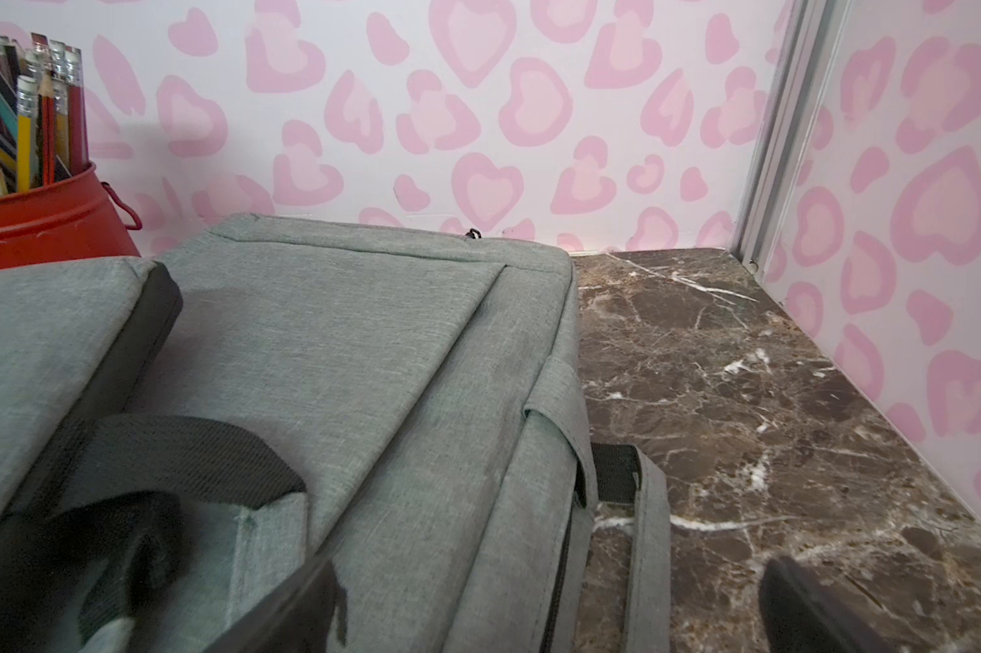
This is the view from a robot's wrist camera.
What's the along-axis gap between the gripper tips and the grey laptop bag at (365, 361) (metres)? 0.124 metres
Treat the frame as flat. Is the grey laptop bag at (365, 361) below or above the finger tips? above
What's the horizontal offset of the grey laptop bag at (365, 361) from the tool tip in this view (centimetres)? left: 9.1 centimetres
